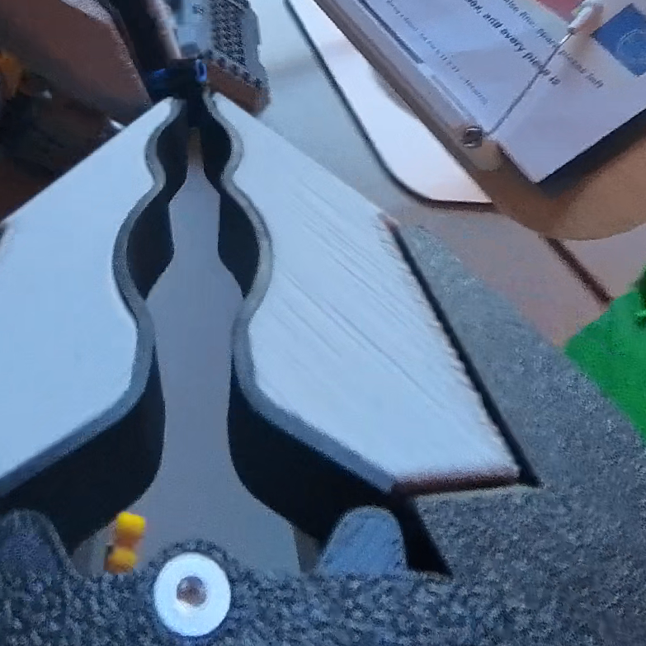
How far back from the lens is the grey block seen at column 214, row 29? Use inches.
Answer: 13.1
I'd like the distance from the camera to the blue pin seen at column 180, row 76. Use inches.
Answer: 5.3
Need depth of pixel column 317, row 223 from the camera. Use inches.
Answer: 3.9
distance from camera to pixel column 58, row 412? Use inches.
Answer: 2.7
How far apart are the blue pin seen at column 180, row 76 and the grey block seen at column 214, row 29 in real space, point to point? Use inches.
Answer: 9.0
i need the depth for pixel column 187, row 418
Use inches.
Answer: 10.1
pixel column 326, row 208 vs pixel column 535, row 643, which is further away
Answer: pixel column 326, row 208
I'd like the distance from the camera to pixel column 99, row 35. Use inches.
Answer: 4.8
